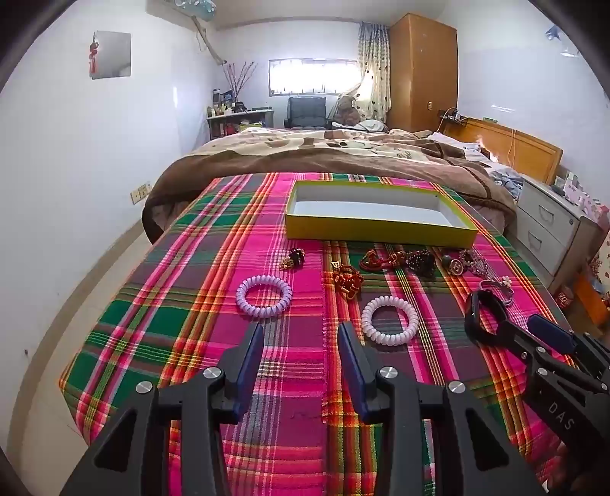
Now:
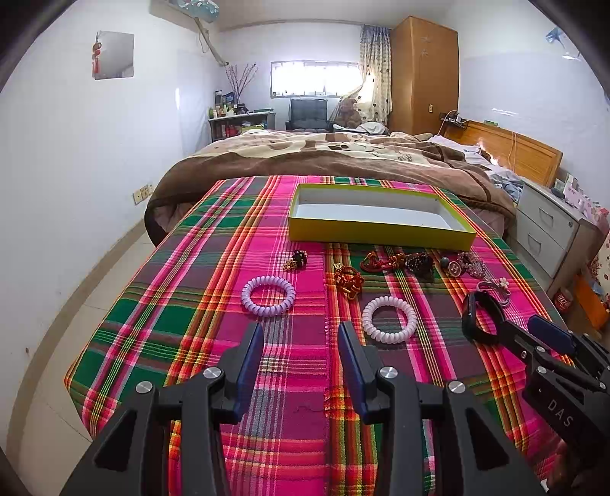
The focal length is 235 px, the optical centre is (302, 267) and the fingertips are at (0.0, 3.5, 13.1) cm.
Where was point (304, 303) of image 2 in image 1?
[301, 303]
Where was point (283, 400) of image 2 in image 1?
[279, 406]
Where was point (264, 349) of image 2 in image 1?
[262, 350]
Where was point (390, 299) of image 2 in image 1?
[390, 299]
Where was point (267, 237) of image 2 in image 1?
[264, 235]
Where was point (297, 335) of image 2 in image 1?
[294, 338]
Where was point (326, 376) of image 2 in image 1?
[324, 381]
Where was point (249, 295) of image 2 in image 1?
[244, 295]
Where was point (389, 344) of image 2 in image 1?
[389, 346]
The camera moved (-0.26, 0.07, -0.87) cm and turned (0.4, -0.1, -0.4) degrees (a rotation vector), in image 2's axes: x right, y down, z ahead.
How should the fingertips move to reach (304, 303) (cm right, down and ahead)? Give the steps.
Match in image 1: (301, 303)
Lens distortion: small
Corrected for the turn = (301, 303) rotated by (-0.4, 0.1, 0.4) degrees = (301, 305)
Shift in x = 301 − 304 = -3 px, too small to triangulate
Estimated depth ≈ 22.4 cm
Right of the camera = (x − centre x) × depth ÷ focal length = (304 − 302) × 22.4 ÷ 235 = 0.2 cm
Down from the camera = (y − centre y) × depth ÷ focal length = (303 − 267) × 22.4 ÷ 235 = 3.4 cm
Offset = (right, down, depth) − fingertips = (0.2, 3.4, 22.4) − (0.0, 3.5, 13.1) = (0.2, -0.1, 9.3) cm
Would the fingertips close on that exact spot? no
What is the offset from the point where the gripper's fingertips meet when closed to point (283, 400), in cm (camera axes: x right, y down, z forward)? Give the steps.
Match in image 1: (279, 406)
Lens distortion: too large to triangulate
Estimated depth ≈ 14.6 cm
Right of the camera ≈ -1.4 cm
Down from the camera ≈ 9.4 cm
Offset = (right, down, depth) − fingertips = (-1.4, 9.4, 14.6) − (0.0, 3.5, 13.1) = (-1.4, 5.9, 1.5) cm
Would the fingertips close on that exact spot? no
